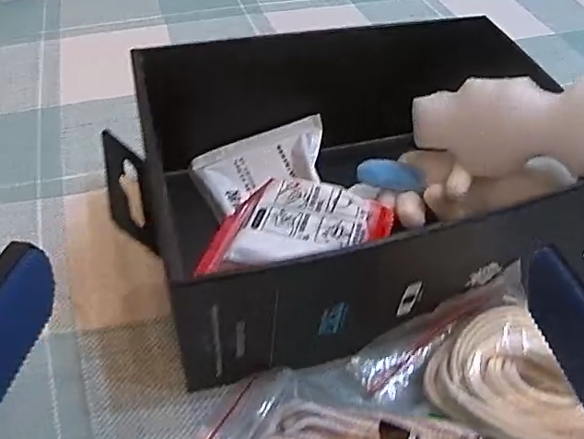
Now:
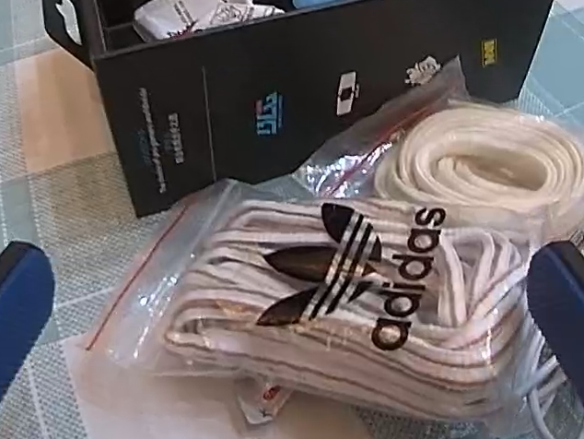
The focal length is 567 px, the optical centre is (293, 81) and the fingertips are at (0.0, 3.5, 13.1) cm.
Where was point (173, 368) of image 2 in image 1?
out of view
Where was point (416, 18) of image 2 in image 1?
[487, 236]
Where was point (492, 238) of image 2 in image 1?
out of view
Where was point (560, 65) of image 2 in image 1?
out of view
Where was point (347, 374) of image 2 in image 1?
out of view
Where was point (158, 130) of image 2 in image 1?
[224, 334]
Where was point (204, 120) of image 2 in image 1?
[269, 325]
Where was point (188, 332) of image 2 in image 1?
out of view
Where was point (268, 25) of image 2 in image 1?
[347, 254]
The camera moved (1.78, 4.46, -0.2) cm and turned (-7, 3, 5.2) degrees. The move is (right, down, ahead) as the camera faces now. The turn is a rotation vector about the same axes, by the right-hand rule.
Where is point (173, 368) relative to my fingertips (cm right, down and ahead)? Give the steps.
Same point in image 1: out of view, so can't triangulate
Depth ≈ 13.9 cm
Right of the camera ≈ -3.3 cm
Down from the camera ≈ 7.9 cm
From the fingertips = (right, down, depth) − fingertips = (-3.3, 7.9, 13.9) − (0.0, 3.5, 13.1) = (-3.3, 4.4, 0.8) cm
Would the fingertips close on that exact spot? no
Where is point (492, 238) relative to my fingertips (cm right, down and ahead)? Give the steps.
Same point in image 1: out of view, so can't triangulate
Depth ≈ 12.9 cm
Right of the camera ≈ 4.9 cm
Down from the camera ≈ 3.8 cm
From the fingertips = (right, down, depth) − fingertips = (4.9, 3.8, 12.9) − (0.0, 3.5, 13.1) = (4.9, 0.3, -0.2) cm
Would the fingertips close on that exact spot? maybe
